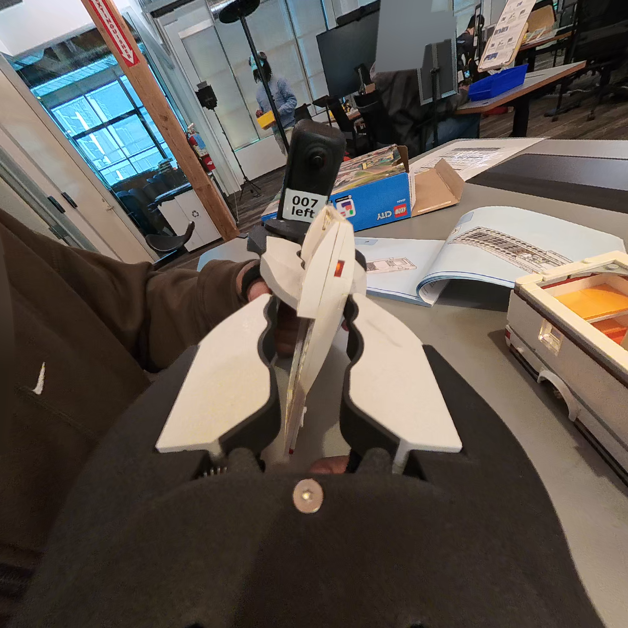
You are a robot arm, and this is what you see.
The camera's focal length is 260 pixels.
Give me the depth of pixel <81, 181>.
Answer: ~3.02 m
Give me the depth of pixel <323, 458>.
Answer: ~0.20 m
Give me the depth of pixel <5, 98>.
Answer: ~2.49 m
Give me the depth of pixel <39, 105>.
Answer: ~2.85 m
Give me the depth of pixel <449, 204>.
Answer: ~0.43 m
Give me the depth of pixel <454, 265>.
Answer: ~0.26 m
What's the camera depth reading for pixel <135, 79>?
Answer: ~2.12 m
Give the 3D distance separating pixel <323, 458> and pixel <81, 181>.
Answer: ~4.21 m
